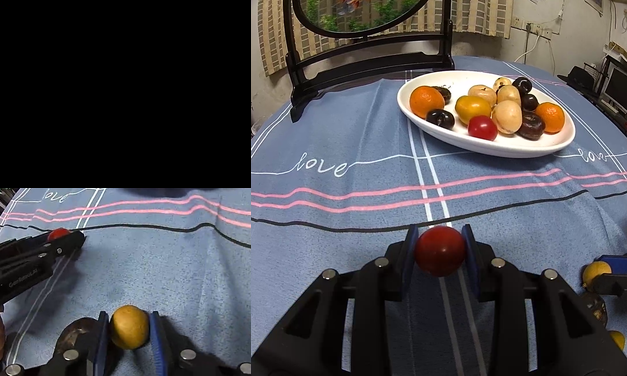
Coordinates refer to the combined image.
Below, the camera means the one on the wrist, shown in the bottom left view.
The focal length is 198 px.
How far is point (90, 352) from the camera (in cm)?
8.0
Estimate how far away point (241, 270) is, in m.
0.114
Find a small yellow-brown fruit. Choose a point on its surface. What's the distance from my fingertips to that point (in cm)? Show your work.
Where the fingertips would meet: at (132, 322), depth ≈ 12.9 cm
Small yellow-brown fruit: at (129, 330), depth ≈ 11.2 cm
Ahead = object depth - fingertip depth = 11.2 - 12.9 = -1.7 cm
Right of the fingertips ≈ -0.2 cm
Down from the fingertips ≈ 0.1 cm
Straight-line distance = sqrt(ahead^2 + right^2 + down^2) = sqrt((-1.7)^2 + (-0.2)^2 + 0.1^2) = 1.7 cm
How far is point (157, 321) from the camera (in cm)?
10.5
